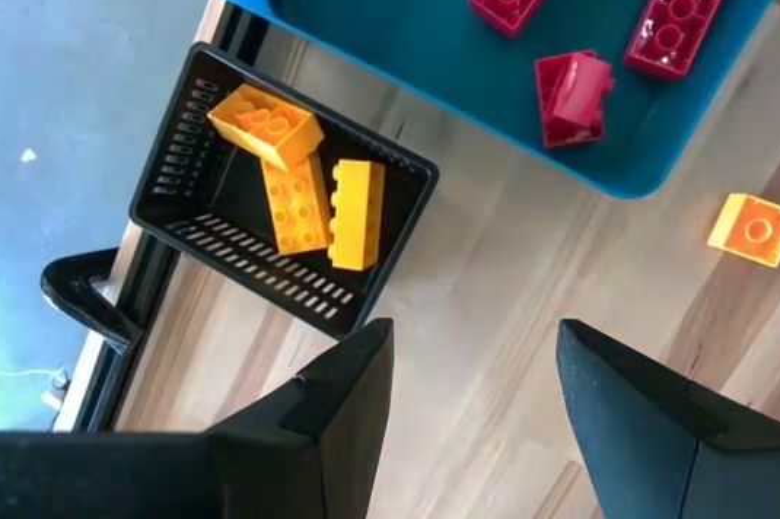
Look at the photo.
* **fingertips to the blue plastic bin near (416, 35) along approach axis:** 8.8 in.
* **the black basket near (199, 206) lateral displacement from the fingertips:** 6.8 in to the left.
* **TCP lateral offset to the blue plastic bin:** 1.0 in to the left.
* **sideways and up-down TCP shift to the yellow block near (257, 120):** 4.8 in to the left and 1.5 in up.
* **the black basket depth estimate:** 12.4 in.
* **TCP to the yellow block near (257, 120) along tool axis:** 7.8 in.
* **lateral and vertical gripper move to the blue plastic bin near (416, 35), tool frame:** 1.0 in to the left and 3.4 in up.
